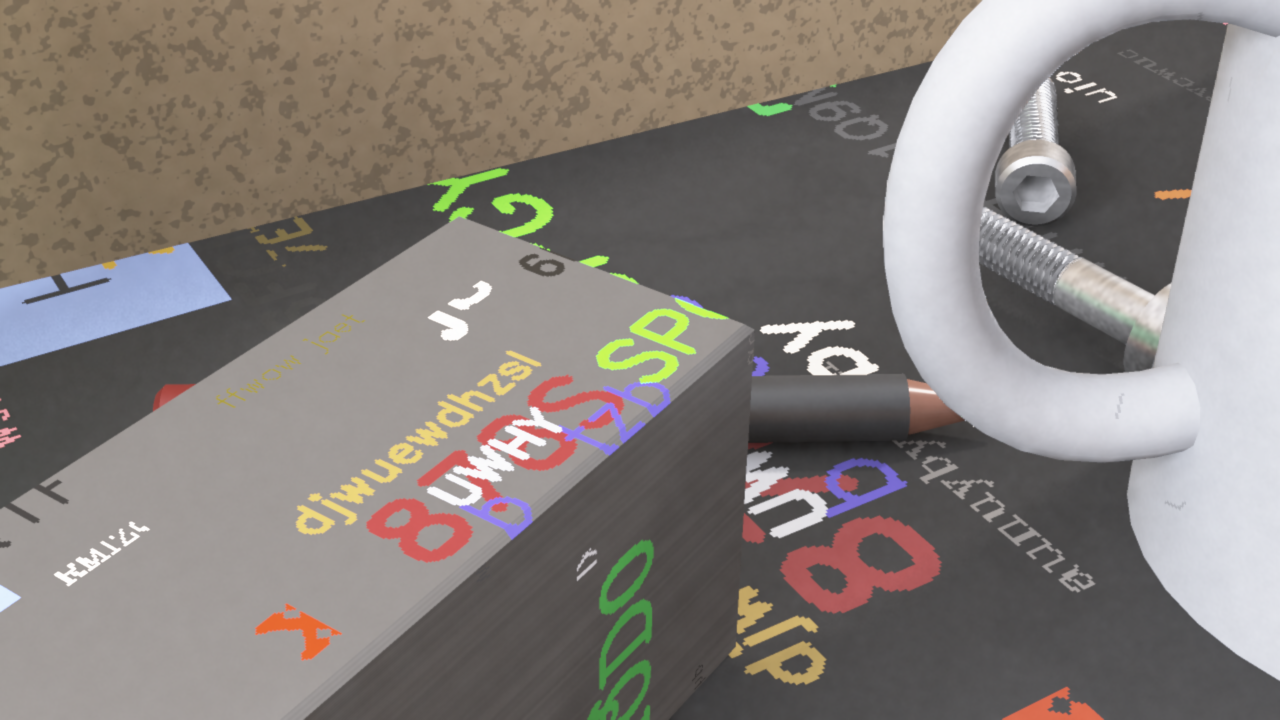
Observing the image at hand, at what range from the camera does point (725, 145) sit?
11.78 inches

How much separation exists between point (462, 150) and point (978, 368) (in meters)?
0.124

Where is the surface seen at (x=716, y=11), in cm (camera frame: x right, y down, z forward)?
(1.3, -5.9, 29.8)

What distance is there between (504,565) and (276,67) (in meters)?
0.137

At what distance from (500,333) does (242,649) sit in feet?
0.154

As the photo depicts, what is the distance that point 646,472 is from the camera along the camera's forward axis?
0.164 m

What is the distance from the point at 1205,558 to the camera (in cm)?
20.0

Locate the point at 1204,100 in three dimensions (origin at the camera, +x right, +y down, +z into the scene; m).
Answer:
(0.101, -0.047, 0.316)

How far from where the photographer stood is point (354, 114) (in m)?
0.273

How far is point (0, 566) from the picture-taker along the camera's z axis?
14.3cm

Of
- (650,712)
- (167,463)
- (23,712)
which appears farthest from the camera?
(650,712)

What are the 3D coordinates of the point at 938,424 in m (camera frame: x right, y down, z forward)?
(0.039, 0.008, 0.229)

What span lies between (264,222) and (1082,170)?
134 millimetres

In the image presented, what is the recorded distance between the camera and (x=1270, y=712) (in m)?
0.192

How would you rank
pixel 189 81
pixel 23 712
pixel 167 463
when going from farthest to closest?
1. pixel 189 81
2. pixel 167 463
3. pixel 23 712

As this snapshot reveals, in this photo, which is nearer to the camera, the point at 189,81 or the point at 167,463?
the point at 167,463

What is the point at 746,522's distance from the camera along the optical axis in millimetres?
217

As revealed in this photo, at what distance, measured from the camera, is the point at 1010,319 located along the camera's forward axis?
25.6 centimetres

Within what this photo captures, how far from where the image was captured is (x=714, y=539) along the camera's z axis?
183 millimetres

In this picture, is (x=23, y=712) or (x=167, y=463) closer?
(x=23, y=712)

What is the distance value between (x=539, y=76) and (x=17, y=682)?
173 mm

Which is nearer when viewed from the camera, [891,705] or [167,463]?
[167,463]

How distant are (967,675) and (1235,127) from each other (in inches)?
2.59
